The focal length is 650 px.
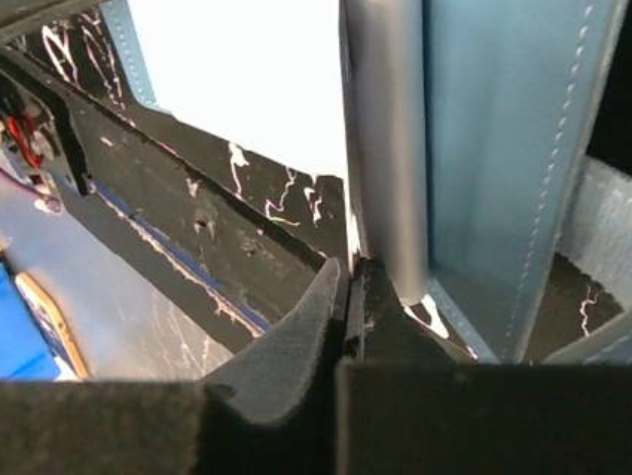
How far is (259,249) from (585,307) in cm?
15.2

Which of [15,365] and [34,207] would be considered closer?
[34,207]

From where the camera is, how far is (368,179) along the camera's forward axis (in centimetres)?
13.5

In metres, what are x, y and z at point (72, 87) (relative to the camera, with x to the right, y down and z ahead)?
(-0.123, -0.077, 0.339)

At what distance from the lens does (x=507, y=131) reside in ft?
0.38

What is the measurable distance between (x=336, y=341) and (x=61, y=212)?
17.03 inches

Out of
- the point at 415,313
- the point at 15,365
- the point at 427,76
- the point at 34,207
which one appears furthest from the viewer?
the point at 15,365

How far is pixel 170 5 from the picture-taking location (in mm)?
178

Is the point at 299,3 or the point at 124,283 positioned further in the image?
the point at 124,283

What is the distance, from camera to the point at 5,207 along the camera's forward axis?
2.083 feet

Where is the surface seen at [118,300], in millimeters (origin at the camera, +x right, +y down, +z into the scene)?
(-145, 45, 501)

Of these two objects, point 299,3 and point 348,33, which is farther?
point 299,3

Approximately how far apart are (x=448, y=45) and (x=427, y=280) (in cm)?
6.3

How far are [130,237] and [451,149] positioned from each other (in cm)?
29.0

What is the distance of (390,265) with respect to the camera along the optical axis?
14.8 centimetres

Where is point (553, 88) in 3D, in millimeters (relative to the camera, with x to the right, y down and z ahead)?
(40, -25, 103)

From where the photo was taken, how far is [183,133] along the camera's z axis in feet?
0.86

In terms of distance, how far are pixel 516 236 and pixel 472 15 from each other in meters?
0.04

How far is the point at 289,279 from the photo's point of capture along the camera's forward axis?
26.9 centimetres

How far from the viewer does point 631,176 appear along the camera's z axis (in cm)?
12.2

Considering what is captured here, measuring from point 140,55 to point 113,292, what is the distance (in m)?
0.33

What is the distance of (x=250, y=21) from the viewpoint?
0.529 feet

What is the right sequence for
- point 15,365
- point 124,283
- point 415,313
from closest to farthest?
point 415,313 → point 124,283 → point 15,365
